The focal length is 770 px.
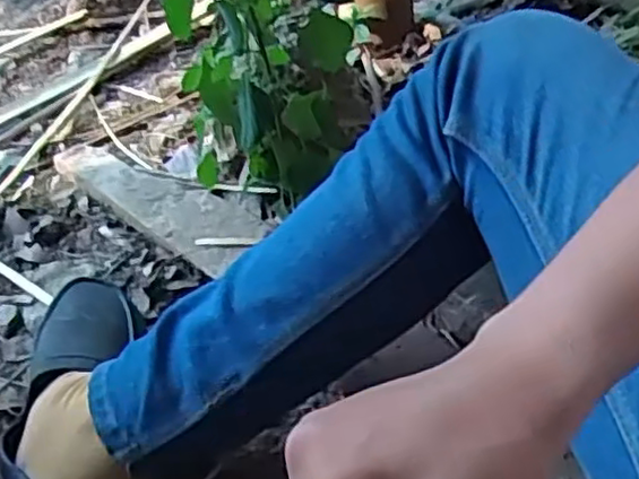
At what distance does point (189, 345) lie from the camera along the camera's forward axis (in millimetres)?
504

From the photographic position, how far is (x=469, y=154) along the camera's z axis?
485 millimetres

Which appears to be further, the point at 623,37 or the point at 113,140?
the point at 113,140

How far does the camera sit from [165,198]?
790 millimetres

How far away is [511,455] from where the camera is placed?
0.264m

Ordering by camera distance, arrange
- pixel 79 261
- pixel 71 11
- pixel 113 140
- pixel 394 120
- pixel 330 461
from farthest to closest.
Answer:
pixel 71 11 > pixel 113 140 > pixel 79 261 > pixel 394 120 > pixel 330 461

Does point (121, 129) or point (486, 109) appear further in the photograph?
point (121, 129)

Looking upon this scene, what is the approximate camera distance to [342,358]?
1.727 ft

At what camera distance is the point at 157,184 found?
816mm

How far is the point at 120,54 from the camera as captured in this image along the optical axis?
3.481 feet

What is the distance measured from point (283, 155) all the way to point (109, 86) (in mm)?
467

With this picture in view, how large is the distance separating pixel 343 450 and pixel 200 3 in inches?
38.71

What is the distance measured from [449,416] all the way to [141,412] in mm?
272

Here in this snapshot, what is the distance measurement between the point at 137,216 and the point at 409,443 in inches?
22.05

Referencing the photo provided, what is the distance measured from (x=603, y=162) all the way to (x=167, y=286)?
0.433 meters

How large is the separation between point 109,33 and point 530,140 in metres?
0.830

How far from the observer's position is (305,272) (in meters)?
0.496

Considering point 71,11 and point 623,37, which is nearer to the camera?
point 623,37

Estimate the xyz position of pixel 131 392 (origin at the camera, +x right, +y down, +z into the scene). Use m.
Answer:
(-0.121, 0.098, 0.496)

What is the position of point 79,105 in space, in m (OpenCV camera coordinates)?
(-0.310, -0.173, 0.986)

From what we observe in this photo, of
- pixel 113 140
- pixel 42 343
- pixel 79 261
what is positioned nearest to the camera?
pixel 42 343

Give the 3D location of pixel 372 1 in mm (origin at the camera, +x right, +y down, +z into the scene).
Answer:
(67, -299, 968)

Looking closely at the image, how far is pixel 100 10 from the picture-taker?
1.140 metres
